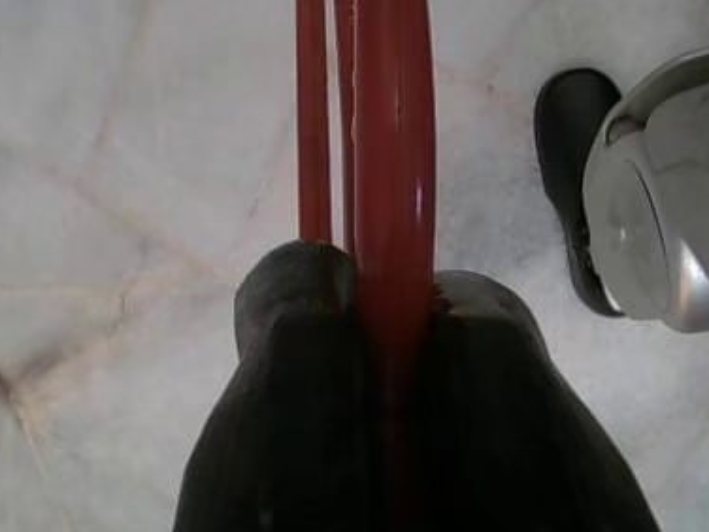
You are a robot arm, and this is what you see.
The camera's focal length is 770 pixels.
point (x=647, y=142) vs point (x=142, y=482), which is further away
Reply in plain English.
Point (x=142, y=482) sits farther back.

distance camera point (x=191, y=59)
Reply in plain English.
Somewhere near 62.1 centimetres.

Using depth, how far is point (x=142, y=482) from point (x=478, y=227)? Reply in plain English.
It comes to 40.0 centimetres.

